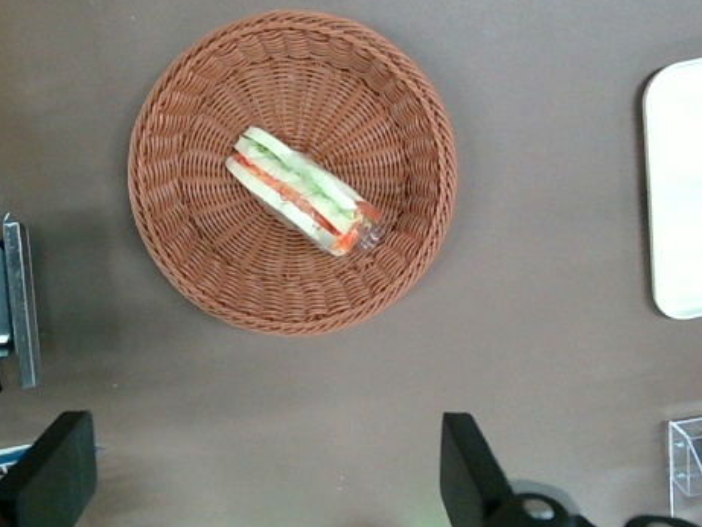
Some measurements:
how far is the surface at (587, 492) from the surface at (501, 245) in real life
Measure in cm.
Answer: 32.9 cm
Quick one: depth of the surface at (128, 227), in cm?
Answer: 57.8 cm
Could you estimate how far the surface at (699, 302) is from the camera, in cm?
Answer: 64.9 cm
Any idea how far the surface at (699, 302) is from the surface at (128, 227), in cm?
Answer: 60.1 cm
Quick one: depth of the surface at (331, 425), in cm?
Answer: 66.8 cm
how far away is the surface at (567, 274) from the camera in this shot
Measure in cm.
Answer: 63.0 cm
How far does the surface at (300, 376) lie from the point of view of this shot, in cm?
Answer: 64.5 cm
